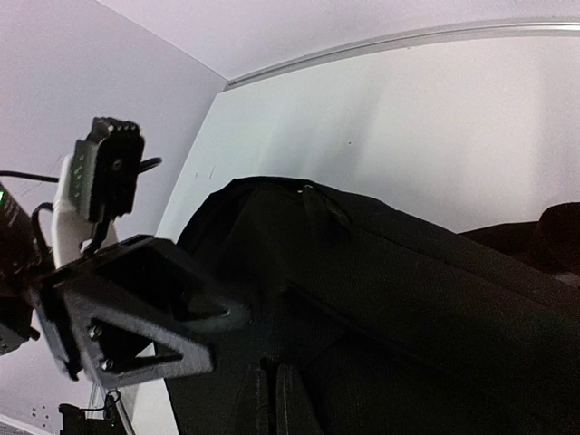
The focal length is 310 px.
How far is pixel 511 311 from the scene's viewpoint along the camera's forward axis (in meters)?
0.096

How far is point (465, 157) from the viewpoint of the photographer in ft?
0.716

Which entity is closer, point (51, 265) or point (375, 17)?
point (51, 265)

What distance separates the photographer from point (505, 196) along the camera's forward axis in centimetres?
18.6

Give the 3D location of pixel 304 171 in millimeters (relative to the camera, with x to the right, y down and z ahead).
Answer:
(24, -53, 354)

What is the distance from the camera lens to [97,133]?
0.136 metres

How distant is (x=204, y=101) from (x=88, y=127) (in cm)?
26.9

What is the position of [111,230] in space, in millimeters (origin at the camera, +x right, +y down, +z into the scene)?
(-112, 8, 181)

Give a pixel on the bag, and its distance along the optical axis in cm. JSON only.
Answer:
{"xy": [408, 308], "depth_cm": 12.6}

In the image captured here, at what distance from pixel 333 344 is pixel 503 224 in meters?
0.144

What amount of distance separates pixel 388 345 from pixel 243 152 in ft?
1.294

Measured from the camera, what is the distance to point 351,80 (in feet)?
1.141

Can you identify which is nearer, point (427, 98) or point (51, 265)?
point (51, 265)

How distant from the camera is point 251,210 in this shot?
0.217 m

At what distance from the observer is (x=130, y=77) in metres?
0.562

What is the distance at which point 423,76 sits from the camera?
27.1cm

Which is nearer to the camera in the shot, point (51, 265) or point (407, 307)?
point (407, 307)

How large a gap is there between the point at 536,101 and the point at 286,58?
0.424 metres
